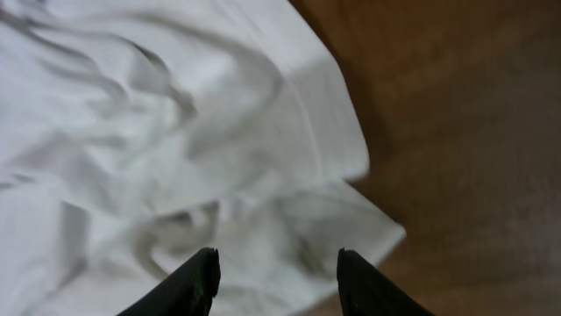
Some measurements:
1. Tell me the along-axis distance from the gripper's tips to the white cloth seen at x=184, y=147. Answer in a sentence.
In the pointing direction, the distance still to close between the jaws and the white cloth seen at x=184, y=147 is 8.1 centimetres.
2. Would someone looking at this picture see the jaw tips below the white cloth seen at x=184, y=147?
Yes.
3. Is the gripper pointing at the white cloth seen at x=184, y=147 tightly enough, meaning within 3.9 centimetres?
No.
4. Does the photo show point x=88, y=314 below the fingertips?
Yes.
